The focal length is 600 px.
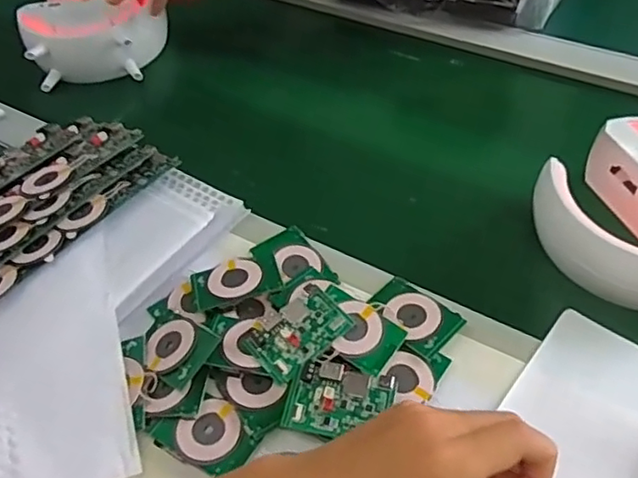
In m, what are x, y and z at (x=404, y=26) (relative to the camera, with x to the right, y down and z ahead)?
(0.093, -0.232, 0.658)

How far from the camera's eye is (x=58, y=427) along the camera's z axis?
35.5cm

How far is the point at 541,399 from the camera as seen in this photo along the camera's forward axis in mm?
368

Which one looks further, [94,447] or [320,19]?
[320,19]

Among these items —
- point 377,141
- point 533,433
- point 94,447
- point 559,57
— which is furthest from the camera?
point 377,141

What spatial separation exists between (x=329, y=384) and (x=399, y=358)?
5.0 cm

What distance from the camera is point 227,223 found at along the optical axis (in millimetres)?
462

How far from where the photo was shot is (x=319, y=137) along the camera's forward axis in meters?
0.878

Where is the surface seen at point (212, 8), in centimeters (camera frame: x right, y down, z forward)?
(-12.3, -26.5, 69.3)

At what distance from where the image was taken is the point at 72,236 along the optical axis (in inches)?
16.74

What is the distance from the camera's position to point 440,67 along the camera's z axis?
0.893 metres

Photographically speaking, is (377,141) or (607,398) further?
(377,141)

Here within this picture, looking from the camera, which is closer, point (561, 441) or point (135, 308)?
point (561, 441)

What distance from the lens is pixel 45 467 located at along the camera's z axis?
0.343 meters

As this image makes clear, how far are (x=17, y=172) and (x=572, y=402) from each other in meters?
0.443

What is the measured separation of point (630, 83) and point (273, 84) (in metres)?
0.426

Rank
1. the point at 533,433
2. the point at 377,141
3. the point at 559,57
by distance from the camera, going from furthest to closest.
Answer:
1. the point at 377,141
2. the point at 559,57
3. the point at 533,433

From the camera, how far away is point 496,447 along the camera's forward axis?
10.10 inches

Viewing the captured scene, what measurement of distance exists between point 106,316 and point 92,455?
0.286 ft

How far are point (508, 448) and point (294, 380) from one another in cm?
14.7

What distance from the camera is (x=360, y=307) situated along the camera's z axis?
1.308 ft

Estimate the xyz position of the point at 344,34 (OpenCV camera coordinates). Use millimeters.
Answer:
(35, -281, 827)

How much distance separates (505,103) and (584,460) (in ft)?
2.225
